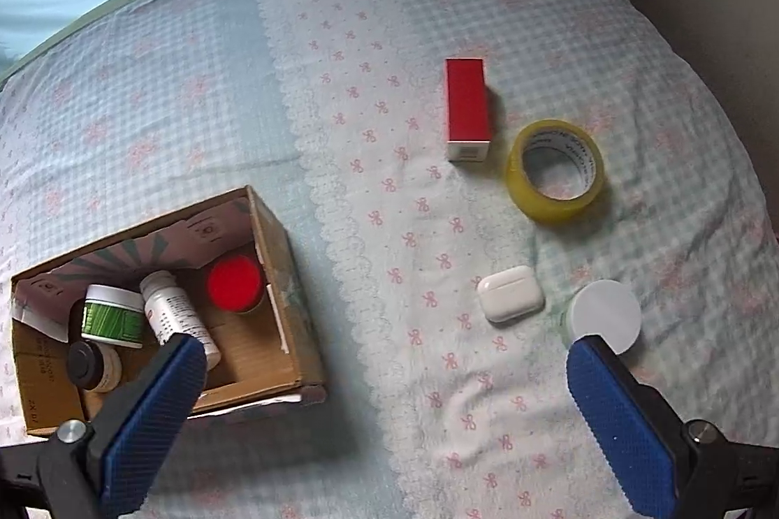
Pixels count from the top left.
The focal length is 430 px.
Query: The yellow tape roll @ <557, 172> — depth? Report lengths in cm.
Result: It's about 41.5 centimetres away.
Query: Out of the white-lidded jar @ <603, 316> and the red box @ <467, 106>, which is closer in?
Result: It's the white-lidded jar.
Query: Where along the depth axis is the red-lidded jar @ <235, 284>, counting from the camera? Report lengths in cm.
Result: Looks like 36.8 centimetres.
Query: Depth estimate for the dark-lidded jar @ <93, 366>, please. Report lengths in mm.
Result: 339 millimetres or so.
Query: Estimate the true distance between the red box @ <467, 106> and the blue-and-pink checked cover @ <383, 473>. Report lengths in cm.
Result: About 35.5 centimetres apart.
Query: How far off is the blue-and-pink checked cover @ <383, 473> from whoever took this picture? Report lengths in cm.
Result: The depth is 33.2 centimetres.
